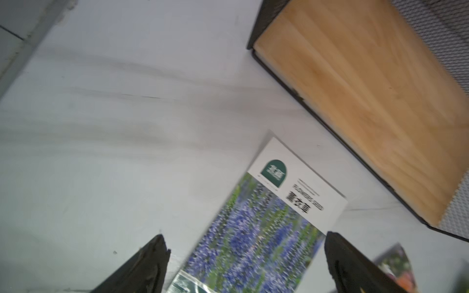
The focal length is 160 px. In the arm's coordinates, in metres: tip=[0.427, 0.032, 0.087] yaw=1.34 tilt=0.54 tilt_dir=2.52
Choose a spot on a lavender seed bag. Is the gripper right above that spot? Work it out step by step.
Lavender seed bag: at (255, 233)
Going straight down, the gripper lands at: (223, 202)
Error right in the image ≈ 0.033 m
Error up in the image ≈ -0.031 m
Image right, in the arm's axes = (cos(yaw), sin(yaw)) = (cos(1.34), sin(1.34)) = (0.229, 0.973)
Image up, in the arm's axes = (-sin(yaw), cos(yaw)) = (-0.973, 0.229)
Move = error right × image right + error up × image up = 0.033 × (0.229, 0.973) + (-0.031) × (-0.973, 0.229) = (0.038, 0.025) m
Goal = tip + move = (0.427, 0.032) + (0.038, 0.025) = (0.465, 0.057) m
Distance to move = √(0.038² + 0.025²) = 0.045 m
Lined up (within 0.02 m)? 0.045 ≥ 0.02, so no
